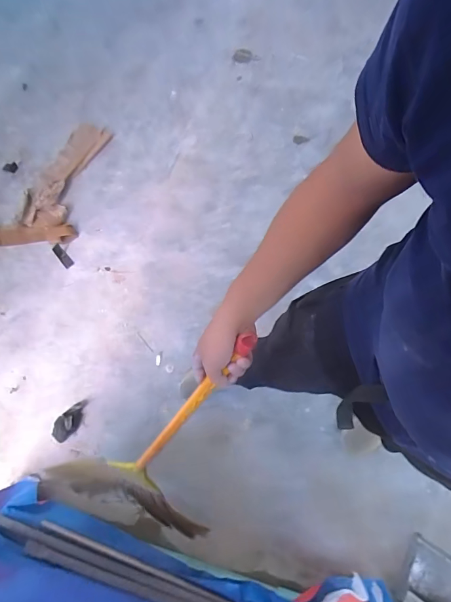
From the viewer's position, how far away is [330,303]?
58.0 centimetres

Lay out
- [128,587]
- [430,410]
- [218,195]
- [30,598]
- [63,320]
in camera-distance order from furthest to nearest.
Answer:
1. [218,195]
2. [63,320]
3. [128,587]
4. [30,598]
5. [430,410]

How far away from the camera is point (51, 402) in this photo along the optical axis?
1354 millimetres

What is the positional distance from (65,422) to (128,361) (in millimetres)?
291

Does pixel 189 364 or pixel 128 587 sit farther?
pixel 189 364

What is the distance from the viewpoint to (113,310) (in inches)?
57.69

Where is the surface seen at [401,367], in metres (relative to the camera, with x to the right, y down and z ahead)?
(0.168, 0.063, 0.358)

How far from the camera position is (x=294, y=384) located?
2.545 feet

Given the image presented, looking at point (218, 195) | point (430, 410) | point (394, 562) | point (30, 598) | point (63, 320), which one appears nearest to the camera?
point (430, 410)

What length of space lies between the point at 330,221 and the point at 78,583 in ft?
3.763

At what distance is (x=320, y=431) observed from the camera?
131.6 centimetres

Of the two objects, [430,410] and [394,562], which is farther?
[394,562]

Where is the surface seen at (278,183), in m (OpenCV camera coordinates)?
(0.221, -0.485, 1.562)

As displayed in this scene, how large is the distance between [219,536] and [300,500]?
11.34 inches

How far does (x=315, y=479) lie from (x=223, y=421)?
14.37 inches

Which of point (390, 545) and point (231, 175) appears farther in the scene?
point (231, 175)

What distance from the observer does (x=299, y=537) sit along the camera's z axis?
1206 millimetres

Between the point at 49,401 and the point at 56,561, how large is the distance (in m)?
0.500

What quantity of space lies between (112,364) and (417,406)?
1.215 m

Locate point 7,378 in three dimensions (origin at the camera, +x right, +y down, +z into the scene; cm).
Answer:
(-80.9, 28.6, 139.8)

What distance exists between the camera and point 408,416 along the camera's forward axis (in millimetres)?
364

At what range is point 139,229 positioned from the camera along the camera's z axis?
5.036 ft

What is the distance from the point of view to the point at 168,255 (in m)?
1.451
